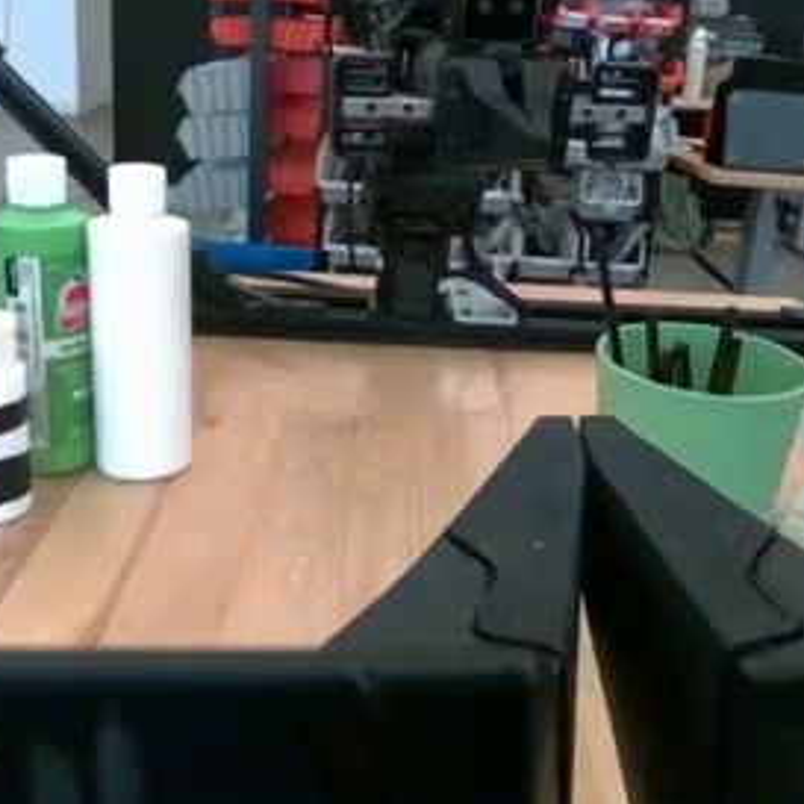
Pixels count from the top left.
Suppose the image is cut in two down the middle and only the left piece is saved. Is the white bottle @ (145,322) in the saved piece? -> yes
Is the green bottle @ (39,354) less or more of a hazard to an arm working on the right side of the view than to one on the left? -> less
